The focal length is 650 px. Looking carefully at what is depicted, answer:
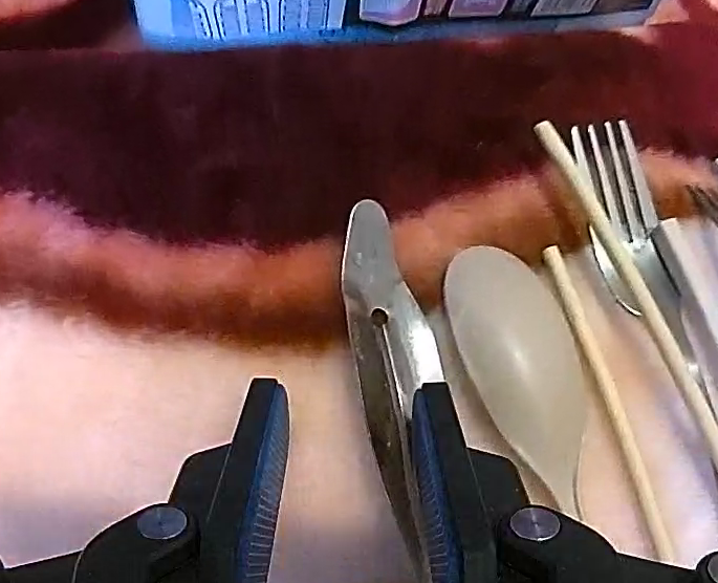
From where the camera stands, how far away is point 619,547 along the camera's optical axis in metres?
0.13

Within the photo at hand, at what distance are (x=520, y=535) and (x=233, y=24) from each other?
0.465 feet

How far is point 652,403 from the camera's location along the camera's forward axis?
14.4cm

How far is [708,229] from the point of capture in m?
0.17

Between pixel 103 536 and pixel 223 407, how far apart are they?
54 mm

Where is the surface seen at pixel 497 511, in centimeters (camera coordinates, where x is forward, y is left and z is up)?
(8.5, -1.9, -3.1)

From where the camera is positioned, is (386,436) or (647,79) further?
(647,79)

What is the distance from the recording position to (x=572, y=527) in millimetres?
79

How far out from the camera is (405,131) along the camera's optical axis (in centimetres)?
15.9

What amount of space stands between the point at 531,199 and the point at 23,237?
0.401 ft

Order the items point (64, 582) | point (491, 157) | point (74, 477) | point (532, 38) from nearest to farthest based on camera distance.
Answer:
point (64, 582) → point (74, 477) → point (491, 157) → point (532, 38)

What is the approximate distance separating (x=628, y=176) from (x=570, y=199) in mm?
21

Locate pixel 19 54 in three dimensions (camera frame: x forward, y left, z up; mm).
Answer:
(148, 91, 62)

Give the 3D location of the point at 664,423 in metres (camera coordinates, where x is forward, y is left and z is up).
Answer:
(0.143, -0.073, -0.033)

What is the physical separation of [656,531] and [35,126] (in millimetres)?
175

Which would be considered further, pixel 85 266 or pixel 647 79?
pixel 647 79

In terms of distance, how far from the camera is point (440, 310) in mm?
144

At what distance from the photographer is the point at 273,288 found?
139 millimetres

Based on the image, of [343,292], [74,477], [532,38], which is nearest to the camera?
[74,477]

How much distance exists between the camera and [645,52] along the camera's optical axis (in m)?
0.19

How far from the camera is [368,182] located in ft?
0.50

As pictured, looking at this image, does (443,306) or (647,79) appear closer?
(443,306)
